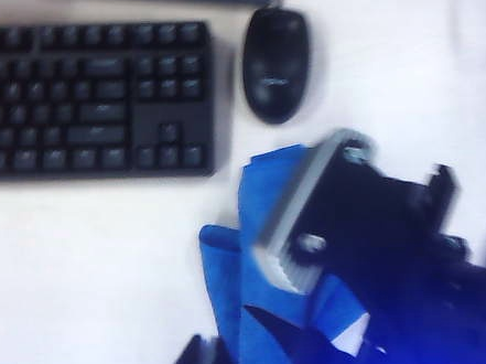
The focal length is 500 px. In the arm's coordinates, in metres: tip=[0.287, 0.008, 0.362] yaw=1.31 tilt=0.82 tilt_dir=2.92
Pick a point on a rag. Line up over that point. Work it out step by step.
Rag: at (225, 261)
Going straight down, the gripper lands at: (258, 316)
Error right in the picture ≈ -0.028 m
Error up in the picture ≈ 0.041 m
Picture right, in the arm's axes = (cos(yaw), sin(yaw)) = (cos(1.31), sin(1.31)) = (0.258, 0.966)
Picture up, in the arm's axes = (-sin(yaw), cos(yaw)) = (-0.966, 0.258)
Move = error right * picture right + error up * picture up = -0.028 * (0.258, 0.966) + 0.041 * (-0.966, 0.258) = (-0.047, -0.016) m
Goal = tip + move = (0.287, 0.008) + (-0.047, -0.016) = (0.240, -0.008) m
Distance to move = sqrt((-0.047)^2 + (-0.016)^2) = 0.050 m
Already lined up (within 0.02 m)? 0.050 >= 0.02, so no
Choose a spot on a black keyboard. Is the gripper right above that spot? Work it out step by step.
Black keyboard: at (49, 96)
Going straight down, the gripper lands at: (258, 316)
Error right in the picture ≈ -0.180 m
Error up in the picture ≈ 0.173 m
Picture right, in the arm's axes = (cos(yaw), sin(yaw)) = (cos(1.31), sin(1.31)) = (0.258, 0.966)
Picture up, in the arm's axes = (-sin(yaw), cos(yaw)) = (-0.966, 0.258)
Move = error right * picture right + error up * picture up = -0.180 * (0.258, 0.966) + 0.173 * (-0.966, 0.258) = (-0.214, -0.129) m
Goal = tip + move = (0.287, 0.008) + (-0.214, -0.129) = (0.073, -0.121) m
Distance to move = sqrt((-0.214)^2 + (-0.129)^2) = 0.250 m
Lined up (within 0.02 m)? 0.250 >= 0.02, so no
